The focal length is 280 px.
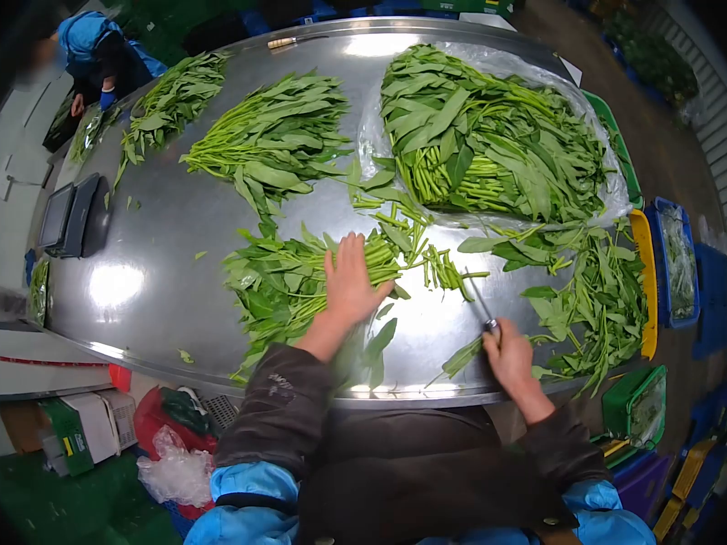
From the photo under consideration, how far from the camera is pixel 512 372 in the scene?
15.13 inches

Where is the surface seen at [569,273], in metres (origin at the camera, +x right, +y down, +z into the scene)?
(0.475, 0.000, 0.519)

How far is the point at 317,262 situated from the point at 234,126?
0.428 meters

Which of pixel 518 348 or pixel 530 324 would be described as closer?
pixel 518 348

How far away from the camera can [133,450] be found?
3.541 ft

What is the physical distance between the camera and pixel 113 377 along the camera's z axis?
1.125m

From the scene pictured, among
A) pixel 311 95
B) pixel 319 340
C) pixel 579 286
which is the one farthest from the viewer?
pixel 311 95

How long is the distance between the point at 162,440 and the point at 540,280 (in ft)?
4.359

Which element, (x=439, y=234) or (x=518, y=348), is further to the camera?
(x=439, y=234)

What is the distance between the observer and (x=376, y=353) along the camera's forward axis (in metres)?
0.502

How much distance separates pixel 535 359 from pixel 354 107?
2.361 feet

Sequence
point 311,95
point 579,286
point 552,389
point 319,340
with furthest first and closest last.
point 311,95 > point 579,286 > point 552,389 > point 319,340

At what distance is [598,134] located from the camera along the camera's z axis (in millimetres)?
505

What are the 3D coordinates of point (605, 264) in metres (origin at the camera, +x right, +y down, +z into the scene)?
(0.566, -0.021, 0.471)

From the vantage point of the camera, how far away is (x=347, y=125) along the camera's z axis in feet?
1.977

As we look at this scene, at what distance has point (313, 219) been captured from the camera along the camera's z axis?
56.2cm

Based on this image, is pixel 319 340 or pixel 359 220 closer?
pixel 319 340

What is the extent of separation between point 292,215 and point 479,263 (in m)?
0.391

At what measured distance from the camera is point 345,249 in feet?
1.555

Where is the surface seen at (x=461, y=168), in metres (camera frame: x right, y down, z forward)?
(0.185, -0.197, 0.482)

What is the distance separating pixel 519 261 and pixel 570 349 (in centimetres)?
24.1

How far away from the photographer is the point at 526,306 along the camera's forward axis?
507 mm

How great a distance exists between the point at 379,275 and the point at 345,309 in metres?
0.108
